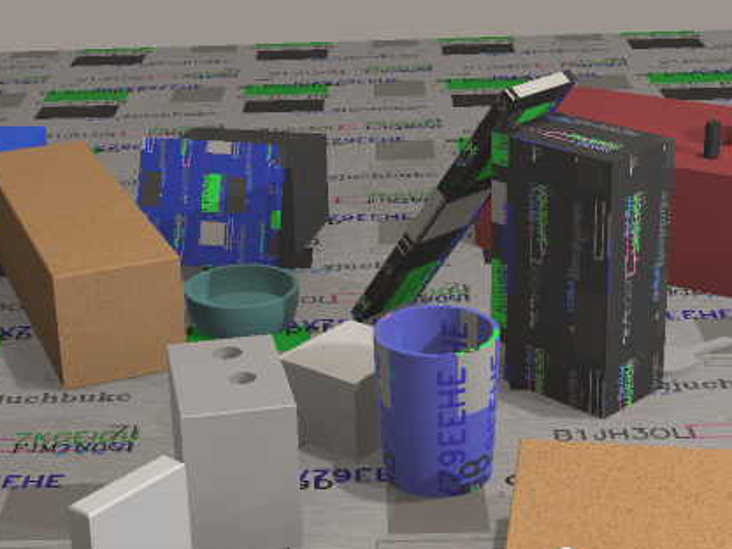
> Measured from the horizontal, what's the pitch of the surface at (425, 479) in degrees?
86 degrees
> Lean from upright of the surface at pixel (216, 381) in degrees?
90 degrees
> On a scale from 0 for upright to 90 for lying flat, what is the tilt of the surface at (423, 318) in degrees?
1 degree
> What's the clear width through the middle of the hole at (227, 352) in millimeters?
12mm
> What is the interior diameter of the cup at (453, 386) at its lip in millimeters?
48mm
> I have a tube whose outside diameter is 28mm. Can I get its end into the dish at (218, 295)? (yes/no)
yes
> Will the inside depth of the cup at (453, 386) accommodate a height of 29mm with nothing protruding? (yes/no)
yes
